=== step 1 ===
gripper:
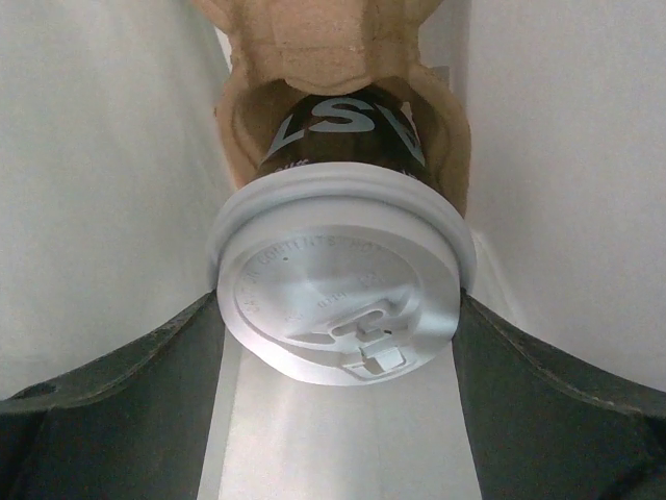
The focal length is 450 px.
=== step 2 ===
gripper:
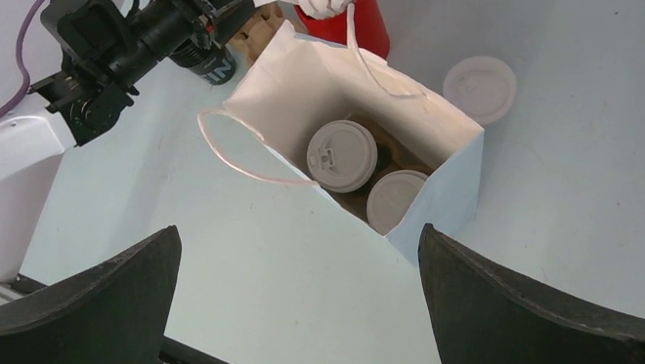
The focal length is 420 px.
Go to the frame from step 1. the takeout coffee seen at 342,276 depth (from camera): 134 mm.
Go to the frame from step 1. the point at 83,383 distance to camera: 78 mm.
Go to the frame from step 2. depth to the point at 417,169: 559 mm.
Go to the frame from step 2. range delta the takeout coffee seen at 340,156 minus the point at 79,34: 116 mm.
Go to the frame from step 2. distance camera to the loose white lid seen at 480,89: 590 mm.
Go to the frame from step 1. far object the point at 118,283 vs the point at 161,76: The point at 118,283.
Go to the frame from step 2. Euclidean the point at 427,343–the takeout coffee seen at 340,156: 263 mm.
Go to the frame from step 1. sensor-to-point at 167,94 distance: 217 mm.
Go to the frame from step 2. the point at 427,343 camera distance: 542 mm.
